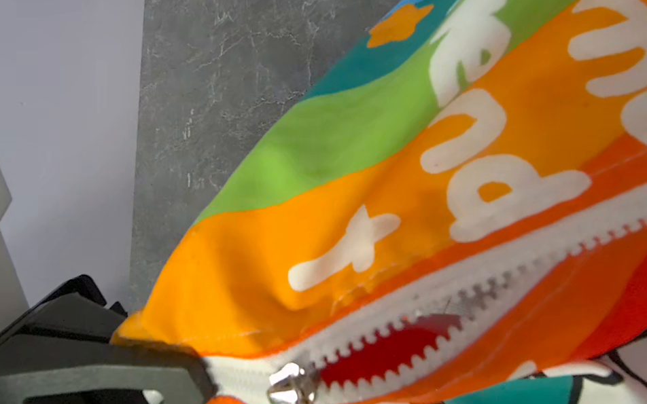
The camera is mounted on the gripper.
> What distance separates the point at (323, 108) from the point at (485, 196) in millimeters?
Straight line: 51 mm.
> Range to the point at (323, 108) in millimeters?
Around 133 mm.
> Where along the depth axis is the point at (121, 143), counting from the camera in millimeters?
645 mm or so.
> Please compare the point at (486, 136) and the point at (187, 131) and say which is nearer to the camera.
The point at (486, 136), by the look of it.
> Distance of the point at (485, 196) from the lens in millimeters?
Depth: 112 mm.
